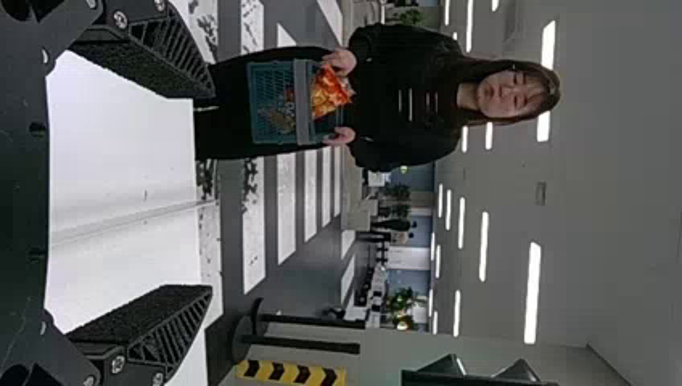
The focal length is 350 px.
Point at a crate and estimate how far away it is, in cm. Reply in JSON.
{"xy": [280, 79], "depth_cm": 86.8}
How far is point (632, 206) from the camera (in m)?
2.347
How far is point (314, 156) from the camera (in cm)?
462.8
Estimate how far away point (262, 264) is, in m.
2.991
